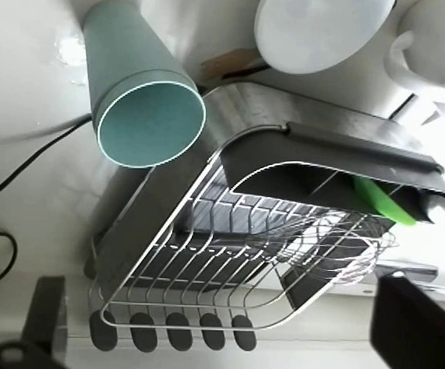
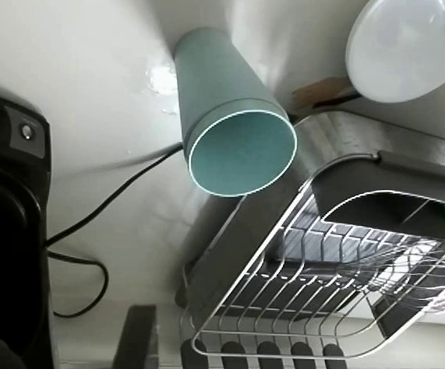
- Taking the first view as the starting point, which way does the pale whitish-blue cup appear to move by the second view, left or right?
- Right
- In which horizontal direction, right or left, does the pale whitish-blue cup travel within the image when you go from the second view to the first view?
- Left
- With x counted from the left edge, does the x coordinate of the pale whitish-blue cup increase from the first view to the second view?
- Yes
